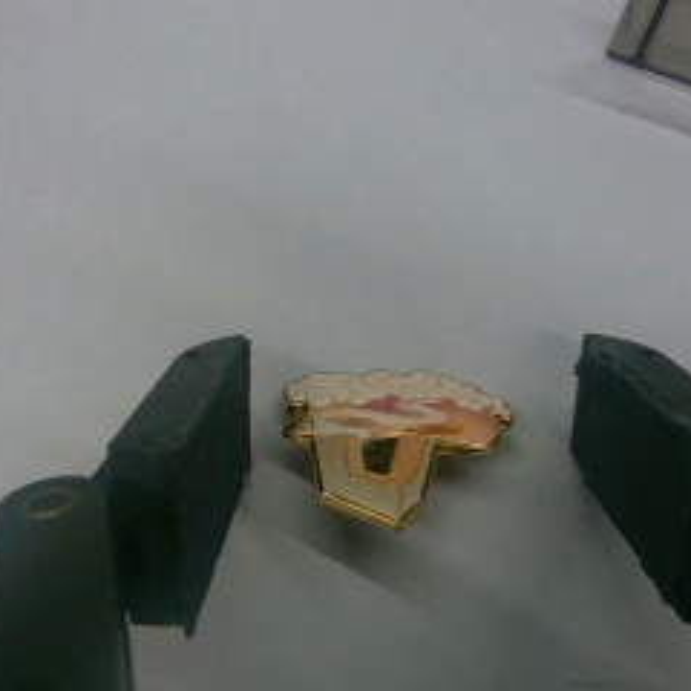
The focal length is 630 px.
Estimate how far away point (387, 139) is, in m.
0.136
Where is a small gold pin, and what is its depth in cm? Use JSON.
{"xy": [378, 424], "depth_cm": 10.1}
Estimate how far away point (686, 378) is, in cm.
7.8
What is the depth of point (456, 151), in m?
0.134
